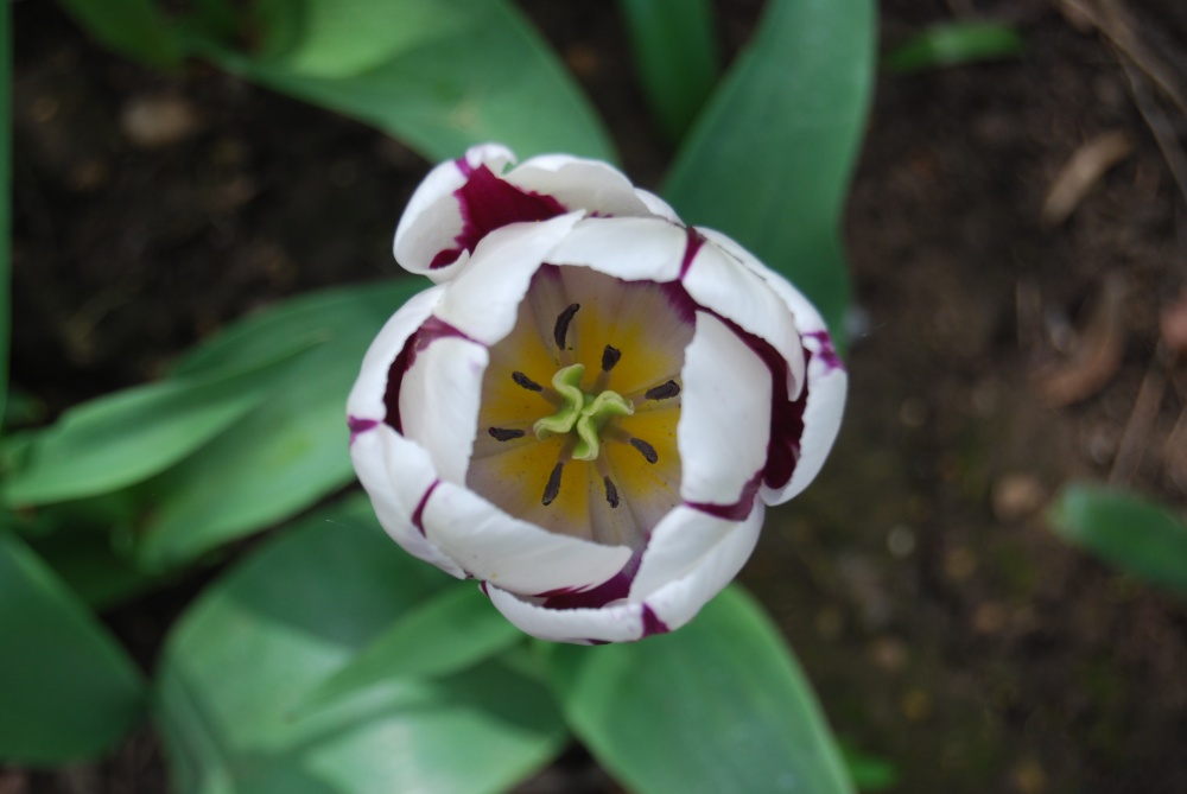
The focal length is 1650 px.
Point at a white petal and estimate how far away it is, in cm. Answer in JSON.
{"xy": [818, 376], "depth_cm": 19.9}
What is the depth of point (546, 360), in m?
0.246
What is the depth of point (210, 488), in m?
0.262
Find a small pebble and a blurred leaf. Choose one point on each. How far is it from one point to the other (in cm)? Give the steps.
Small pebble: pixel (159, 120), depth ≈ 32.8 cm
Blurred leaf: pixel (275, 429), depth ≈ 25.6 cm
Offset in the image plane ≈ 7.1 cm
Depth offset = 32.8 - 25.6 = 7.2 cm
Straight-line distance = √(offset in the image plane² + depth offset²) = √(7.1² + 7.2²) = 10.1 cm
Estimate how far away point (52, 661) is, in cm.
25.2
